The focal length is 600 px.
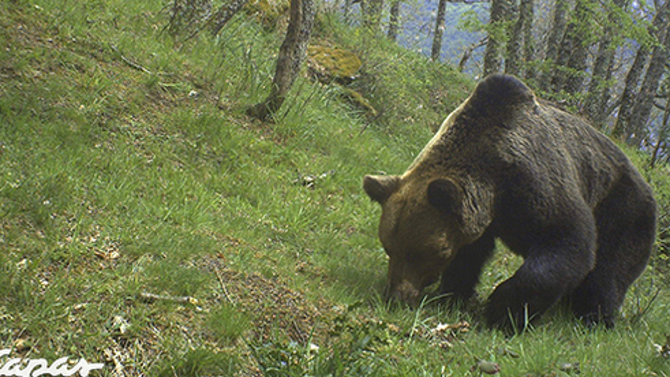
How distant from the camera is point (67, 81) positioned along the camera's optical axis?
5.31 m

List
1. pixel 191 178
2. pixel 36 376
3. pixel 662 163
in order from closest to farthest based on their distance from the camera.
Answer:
pixel 36 376, pixel 191 178, pixel 662 163

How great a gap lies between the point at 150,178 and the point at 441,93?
31.2 feet

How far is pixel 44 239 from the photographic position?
3.44 meters

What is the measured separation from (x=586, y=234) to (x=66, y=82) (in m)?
4.46

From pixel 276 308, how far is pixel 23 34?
3.68 m

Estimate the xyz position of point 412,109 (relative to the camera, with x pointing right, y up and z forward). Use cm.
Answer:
(141, 143, 1091)

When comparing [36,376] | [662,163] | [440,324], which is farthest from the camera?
[662,163]

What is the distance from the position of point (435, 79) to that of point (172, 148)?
9.11 m

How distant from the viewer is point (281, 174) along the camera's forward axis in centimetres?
612

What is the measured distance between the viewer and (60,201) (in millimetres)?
3802

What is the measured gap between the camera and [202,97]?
6.59 m

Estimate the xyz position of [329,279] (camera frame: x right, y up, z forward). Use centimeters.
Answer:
(-4, -70, 467)

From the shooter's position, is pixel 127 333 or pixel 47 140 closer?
pixel 127 333

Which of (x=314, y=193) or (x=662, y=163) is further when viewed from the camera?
(x=662, y=163)

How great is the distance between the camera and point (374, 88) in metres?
10.3

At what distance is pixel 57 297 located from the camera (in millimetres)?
3031

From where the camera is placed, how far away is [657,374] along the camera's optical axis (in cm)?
338

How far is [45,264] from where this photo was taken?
10.8 ft

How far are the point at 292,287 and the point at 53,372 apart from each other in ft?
5.82

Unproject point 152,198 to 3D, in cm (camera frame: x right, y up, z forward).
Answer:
(-134, -7, 449)

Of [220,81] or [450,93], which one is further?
[450,93]

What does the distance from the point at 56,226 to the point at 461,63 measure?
17106mm
